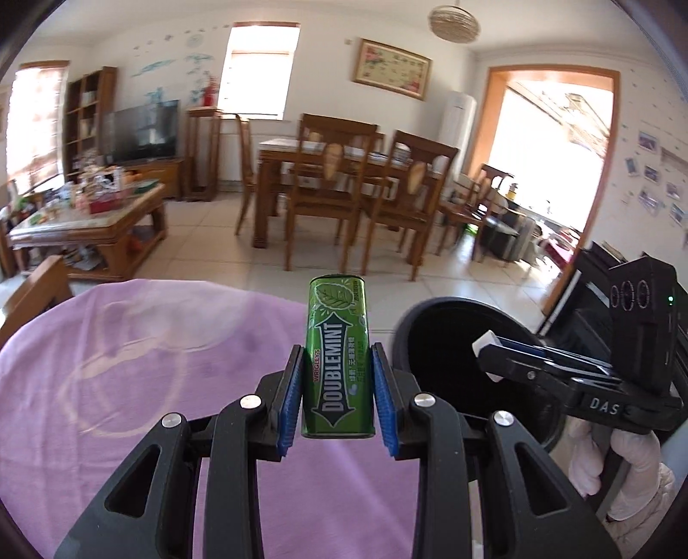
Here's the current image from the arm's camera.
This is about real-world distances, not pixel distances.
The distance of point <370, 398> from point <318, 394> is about 0.8 inches.
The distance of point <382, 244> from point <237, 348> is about 87.1 inches.
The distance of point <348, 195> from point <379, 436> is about 64.1 inches.
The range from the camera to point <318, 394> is 3.9 inches.
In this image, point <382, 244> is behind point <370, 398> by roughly 89.0 inches.
